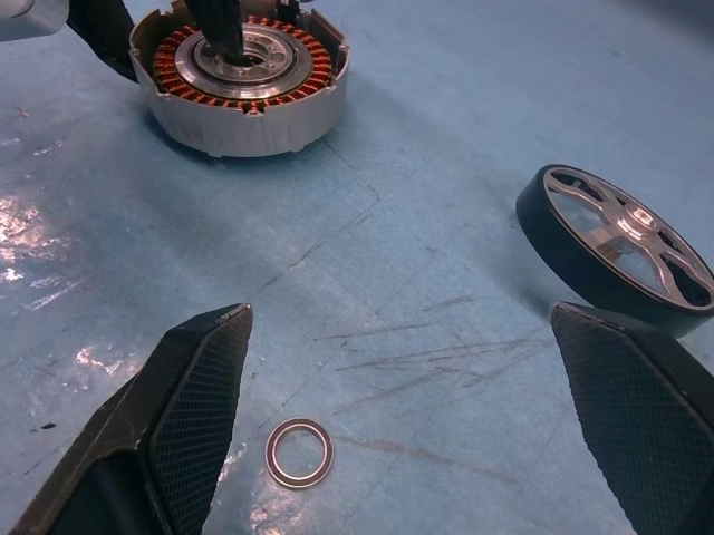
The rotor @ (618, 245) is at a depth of 17.8 cm.
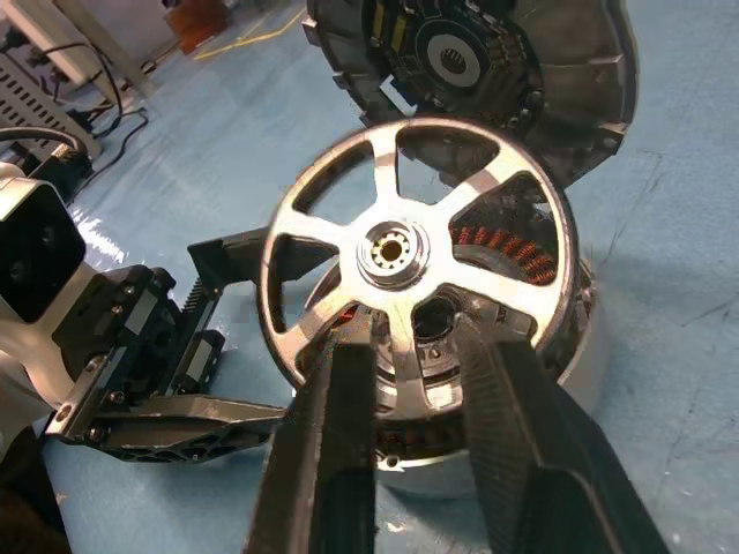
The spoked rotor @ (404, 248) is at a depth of 10.1 cm.
